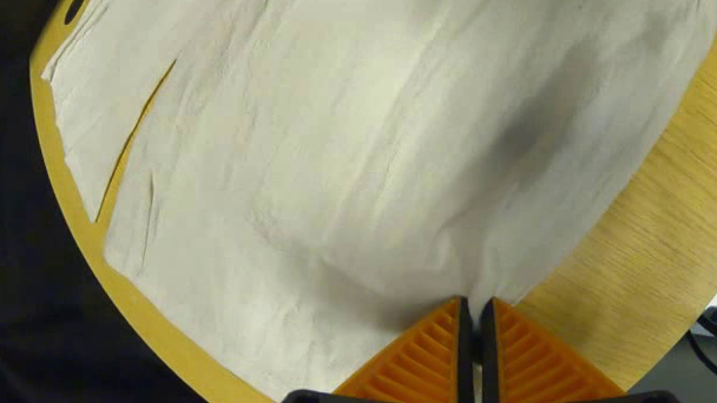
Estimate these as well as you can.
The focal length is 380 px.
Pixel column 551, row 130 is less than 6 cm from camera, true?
nope
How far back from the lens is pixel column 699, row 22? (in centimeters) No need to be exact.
9 cm
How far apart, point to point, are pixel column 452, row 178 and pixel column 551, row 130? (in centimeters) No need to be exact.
4 cm
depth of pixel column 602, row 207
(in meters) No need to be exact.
0.12 m
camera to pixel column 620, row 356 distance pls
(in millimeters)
124 mm
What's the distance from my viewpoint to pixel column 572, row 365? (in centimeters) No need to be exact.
9 cm
